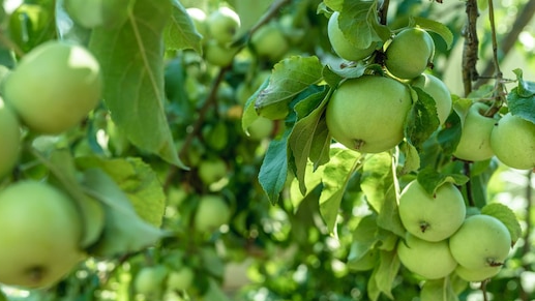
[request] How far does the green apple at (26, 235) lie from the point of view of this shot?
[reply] Looking through the camera, the green apple at (26, 235) is about 566 millimetres away.
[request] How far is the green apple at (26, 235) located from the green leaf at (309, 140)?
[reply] The distance of the green apple at (26, 235) from the green leaf at (309, 140) is about 310 millimetres.
